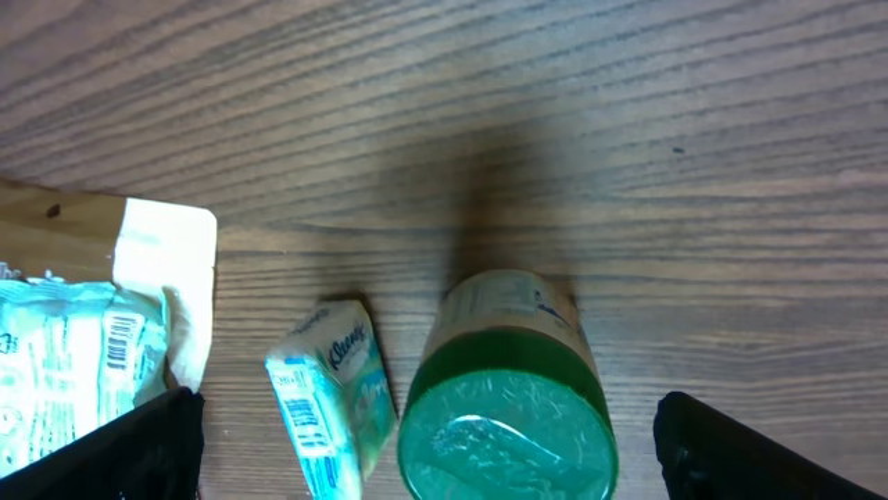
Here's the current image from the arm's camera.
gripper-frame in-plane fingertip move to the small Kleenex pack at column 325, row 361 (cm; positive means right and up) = (-4.5, -4.2)
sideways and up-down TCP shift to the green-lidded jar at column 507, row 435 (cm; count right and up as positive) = (1.9, -3.1)
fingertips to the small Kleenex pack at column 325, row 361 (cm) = 9.2
